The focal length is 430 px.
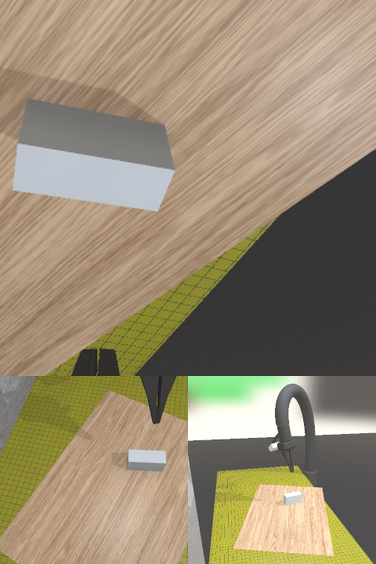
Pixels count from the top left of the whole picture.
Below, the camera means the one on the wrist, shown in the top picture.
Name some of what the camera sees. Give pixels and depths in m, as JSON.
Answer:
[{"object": "block", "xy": [92, 156], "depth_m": 0.213}]

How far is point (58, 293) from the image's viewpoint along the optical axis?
35.1 centimetres

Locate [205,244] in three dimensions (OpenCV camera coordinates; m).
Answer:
(0.012, 0.044, 0.339)

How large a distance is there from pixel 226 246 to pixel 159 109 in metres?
0.138

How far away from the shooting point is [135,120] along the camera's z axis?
252 millimetres

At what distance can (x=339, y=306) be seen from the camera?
7.104 feet

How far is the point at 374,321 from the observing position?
2313 millimetres

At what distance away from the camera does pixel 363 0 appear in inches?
9.12

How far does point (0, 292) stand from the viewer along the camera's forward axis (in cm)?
33.9

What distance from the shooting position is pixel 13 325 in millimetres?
372

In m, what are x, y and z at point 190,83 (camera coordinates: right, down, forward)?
(0.000, -0.058, 0.244)

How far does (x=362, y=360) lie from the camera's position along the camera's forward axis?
2.599 m
